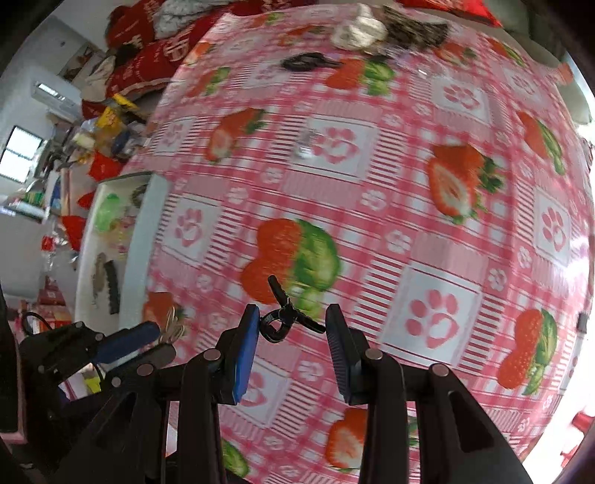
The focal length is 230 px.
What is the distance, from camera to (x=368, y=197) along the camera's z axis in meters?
0.181

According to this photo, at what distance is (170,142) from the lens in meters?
0.289

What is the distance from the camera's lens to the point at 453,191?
156 mm

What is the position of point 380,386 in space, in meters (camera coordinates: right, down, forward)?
(0.029, 0.043, 0.062)

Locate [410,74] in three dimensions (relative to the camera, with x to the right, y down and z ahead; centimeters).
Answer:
(14.5, -21.8, 18.4)

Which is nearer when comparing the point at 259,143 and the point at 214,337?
the point at 214,337

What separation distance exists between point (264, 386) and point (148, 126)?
19.14 inches

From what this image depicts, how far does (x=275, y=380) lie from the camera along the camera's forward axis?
0.590ft

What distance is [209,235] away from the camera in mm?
227

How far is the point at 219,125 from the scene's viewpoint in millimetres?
257

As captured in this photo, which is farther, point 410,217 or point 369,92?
point 369,92

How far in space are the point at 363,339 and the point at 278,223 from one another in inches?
5.40

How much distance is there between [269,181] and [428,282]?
0.553 feet

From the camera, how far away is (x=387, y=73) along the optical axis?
0.194 meters

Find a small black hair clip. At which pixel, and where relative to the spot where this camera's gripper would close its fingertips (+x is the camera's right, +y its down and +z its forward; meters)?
(285, 315), offset (-0.004, -0.003, -0.006)

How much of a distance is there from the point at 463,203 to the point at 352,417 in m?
0.204

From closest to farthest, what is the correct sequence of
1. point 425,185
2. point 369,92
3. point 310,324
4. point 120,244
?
point 310,324, point 425,185, point 369,92, point 120,244

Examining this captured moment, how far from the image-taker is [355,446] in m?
0.143
